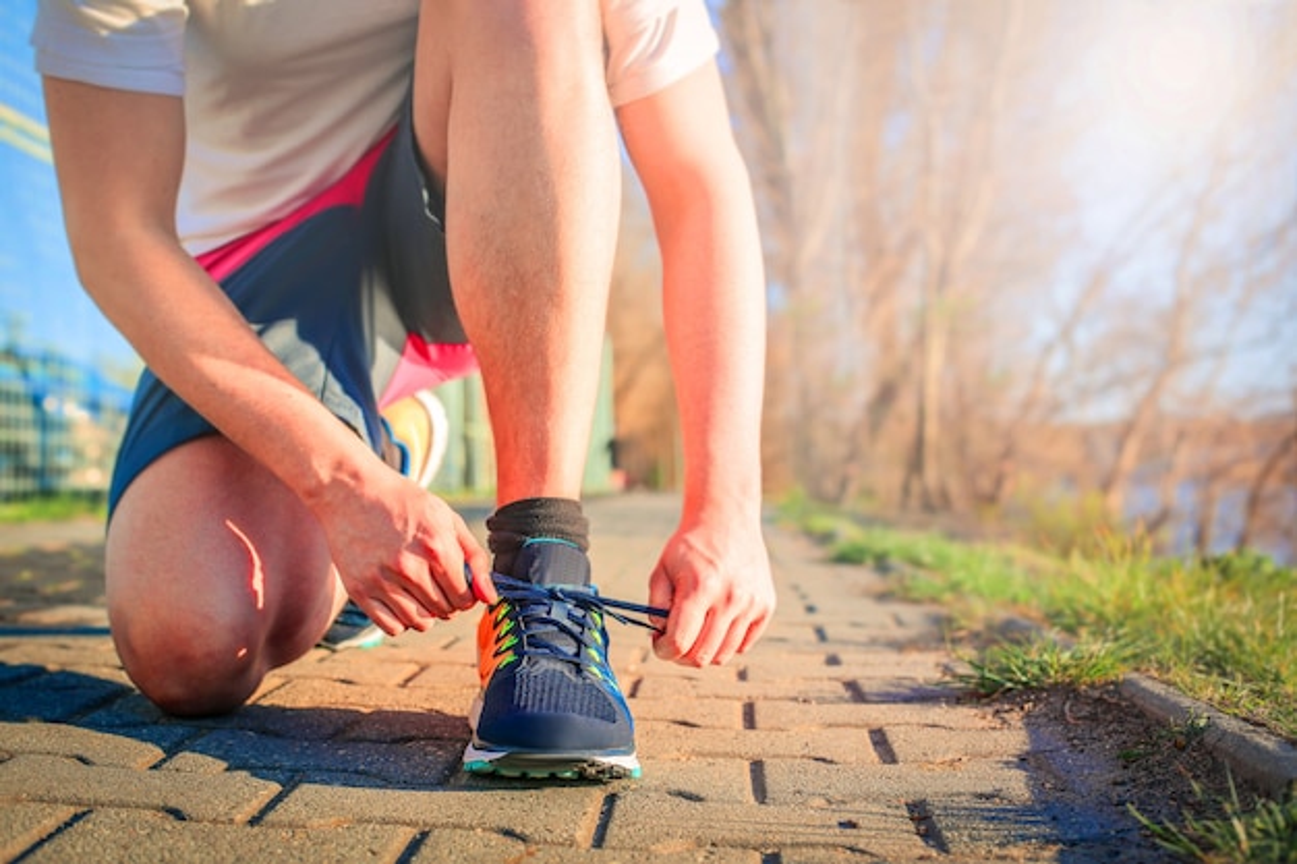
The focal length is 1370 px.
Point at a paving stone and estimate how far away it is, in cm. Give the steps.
Position in the image: (452, 811)
Edge pixels: (274, 807), (597, 811)
Span in pixels = sqrt((597 - 274)^2 + (811 - 807)^2) = 323 px
True span: about 18.4 cm
Depth = focal length * true span / span in pixels = 1370 * 18.4 / 323 = 78.0 cm
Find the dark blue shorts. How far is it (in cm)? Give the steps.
Position in the image: (332, 303)
Edge pixels: (108, 498), (440, 208)
Span in pixels = sqrt((440 - 108)^2 + (498 - 208)^2) = 441 px
True span: about 37.9 cm
Depth = focal length * true span / span in pixels = 1370 * 37.9 / 441 = 117.7 cm
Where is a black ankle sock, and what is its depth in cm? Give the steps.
Position in the image: (535, 525)
Edge pixels: (487, 539), (583, 514)
Span in pixels = sqrt((583 - 487)^2 + (539 - 514)^2) = 99 px
True span: about 6.5 cm
Depth = focal length * true span / span in pixels = 1370 * 6.5 / 99 = 89.9 cm
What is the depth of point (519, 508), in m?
0.905
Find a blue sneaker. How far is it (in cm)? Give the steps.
Position in the image: (552, 674)
Edge pixels: (550, 541), (552, 775)
Span in pixels = sqrt((552 - 550)^2 + (775 - 541)^2) = 234 px
True span: about 14.4 cm
Depth = focal length * true span / span in pixels = 1370 * 14.4 / 234 = 84.3 cm
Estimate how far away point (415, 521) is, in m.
0.840
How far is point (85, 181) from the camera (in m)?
0.967
